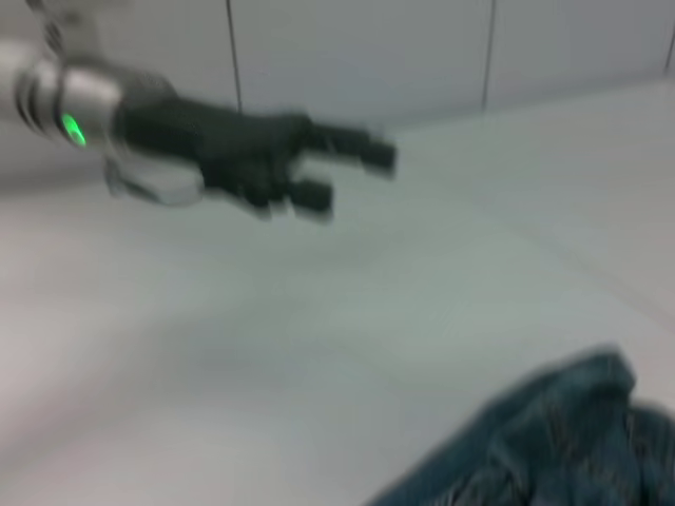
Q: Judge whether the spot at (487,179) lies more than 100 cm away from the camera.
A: No
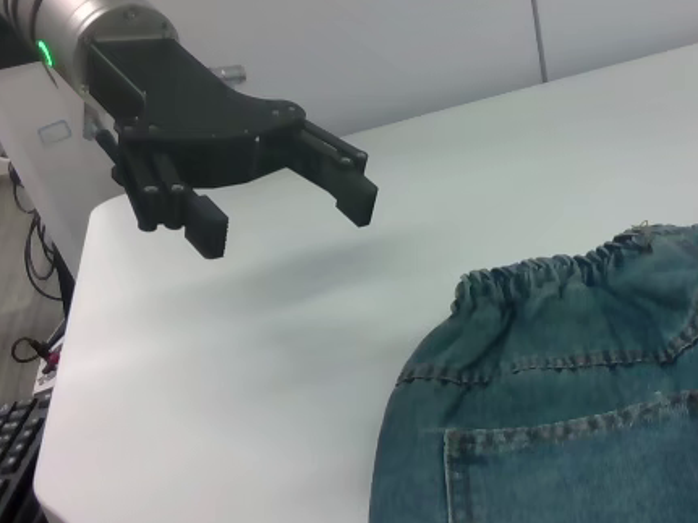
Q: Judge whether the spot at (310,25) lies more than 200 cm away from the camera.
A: No
